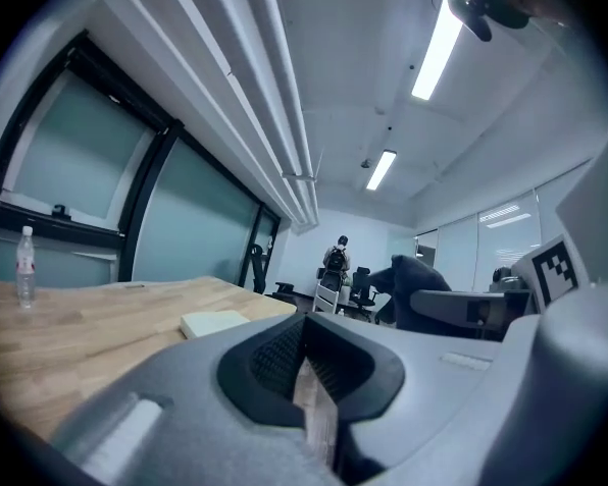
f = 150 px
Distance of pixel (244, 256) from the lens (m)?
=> Pixel (244, 256) sits about 2.366 meters away.
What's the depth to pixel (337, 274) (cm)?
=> It's roughly 273.2 centimeters from the lens.
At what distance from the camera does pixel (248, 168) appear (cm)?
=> It's 139.2 centimeters away.
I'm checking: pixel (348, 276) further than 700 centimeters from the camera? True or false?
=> False
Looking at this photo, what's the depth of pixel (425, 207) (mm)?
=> Its depth is about 3540 millimeters.
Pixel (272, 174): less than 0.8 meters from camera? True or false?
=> False
